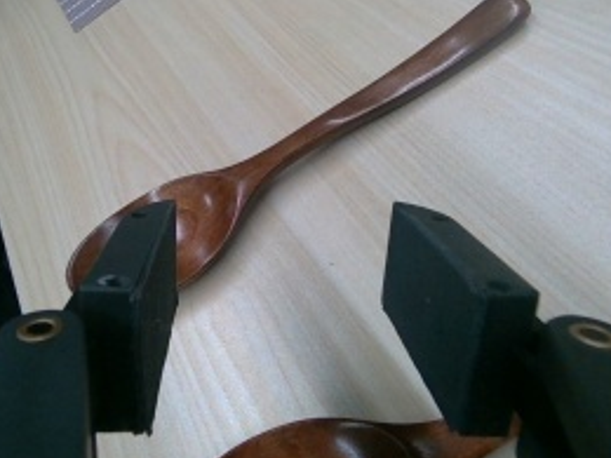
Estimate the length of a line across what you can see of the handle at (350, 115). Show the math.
Actual span ≈ 11.1 cm
Opposite edges: (250, 182), (523, 0)
Apparent span = √((523 − 250)² + (182 − 0)²) = 328 px
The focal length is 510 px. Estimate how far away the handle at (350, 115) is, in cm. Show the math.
Distance = focal length × actual span ÷ apparent span = 510 × 11.1 ÷ 328 = 17.3 cm
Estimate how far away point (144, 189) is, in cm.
20.9
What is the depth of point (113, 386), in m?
0.073
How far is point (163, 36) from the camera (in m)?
0.254
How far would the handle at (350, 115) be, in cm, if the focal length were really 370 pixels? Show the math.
Distance = focal length × actual span ÷ apparent span = 370 × 11.1 ÷ 328 = 12.5 cm
